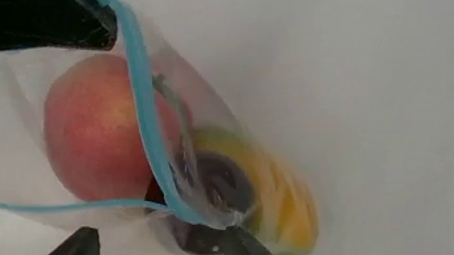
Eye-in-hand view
How far away along the pointing direction is the bag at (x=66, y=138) from the gripper fingertips?
A. 8.9 cm B. 24.0 cm C. 14.7 cm D. 5.5 cm
=> A
What's the lateral misalignment of the peach relative to the jaws?
A. right by 3.4 cm B. left by 3.4 cm
=> B
Is the bag leftward or rightward of the gripper?
A. right B. left
=> B
